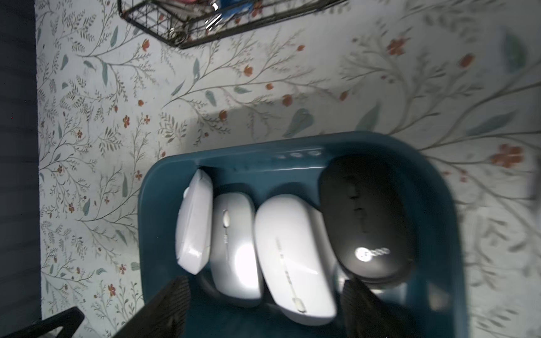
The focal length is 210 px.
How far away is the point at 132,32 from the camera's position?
0.996ft

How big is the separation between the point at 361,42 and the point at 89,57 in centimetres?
41.7

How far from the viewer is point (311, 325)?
0.185 metres

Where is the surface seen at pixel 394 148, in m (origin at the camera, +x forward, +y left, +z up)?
(0.121, -0.070, 0.011)

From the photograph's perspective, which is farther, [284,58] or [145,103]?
[145,103]

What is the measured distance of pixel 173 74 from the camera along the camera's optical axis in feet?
0.896

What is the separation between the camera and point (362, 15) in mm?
186

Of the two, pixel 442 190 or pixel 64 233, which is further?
pixel 64 233

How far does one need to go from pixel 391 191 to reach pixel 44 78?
61.7 centimetres

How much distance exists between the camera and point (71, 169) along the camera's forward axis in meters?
0.372

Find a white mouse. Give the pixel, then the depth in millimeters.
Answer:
(292, 258), 177 millimeters

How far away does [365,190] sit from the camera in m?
0.165

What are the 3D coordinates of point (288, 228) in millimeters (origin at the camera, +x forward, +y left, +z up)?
(183, -16, -48)

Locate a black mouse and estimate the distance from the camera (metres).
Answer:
[365, 222], 0.161 metres

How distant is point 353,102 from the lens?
189 mm

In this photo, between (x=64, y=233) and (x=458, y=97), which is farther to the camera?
(x=64, y=233)

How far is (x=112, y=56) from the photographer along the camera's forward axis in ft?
1.054

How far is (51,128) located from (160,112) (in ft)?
0.965

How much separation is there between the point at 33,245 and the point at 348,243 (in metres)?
0.652
